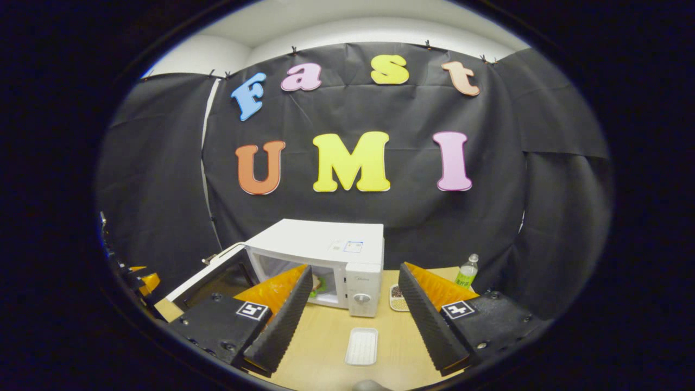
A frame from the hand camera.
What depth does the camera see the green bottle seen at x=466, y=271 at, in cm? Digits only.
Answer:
39.6
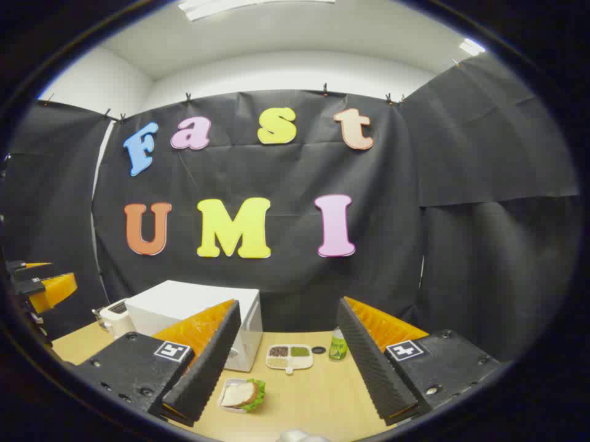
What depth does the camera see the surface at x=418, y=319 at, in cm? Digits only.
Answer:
73.5
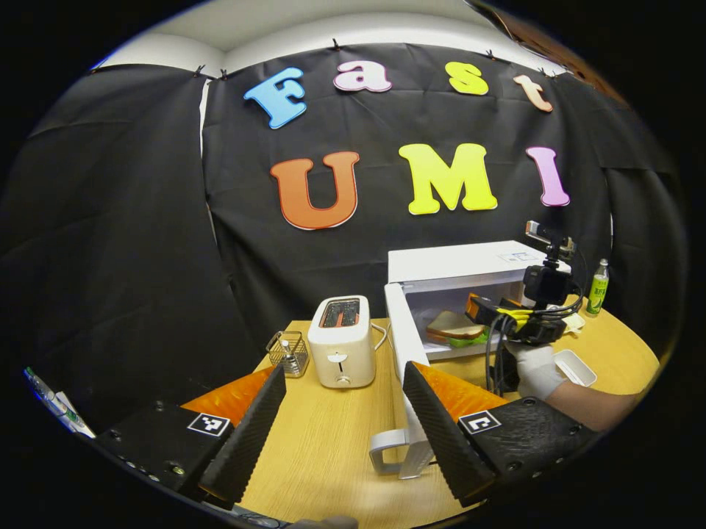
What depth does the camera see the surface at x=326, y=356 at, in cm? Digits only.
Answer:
39.6
